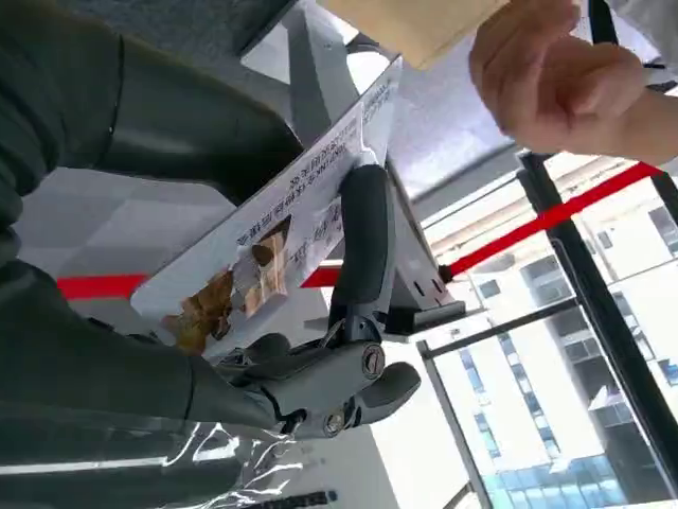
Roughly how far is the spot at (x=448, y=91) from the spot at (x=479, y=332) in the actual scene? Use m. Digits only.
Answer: 2.14
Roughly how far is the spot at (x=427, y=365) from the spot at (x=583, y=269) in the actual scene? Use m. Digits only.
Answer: 1.48
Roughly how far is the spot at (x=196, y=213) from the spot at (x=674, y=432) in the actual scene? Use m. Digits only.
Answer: 3.07
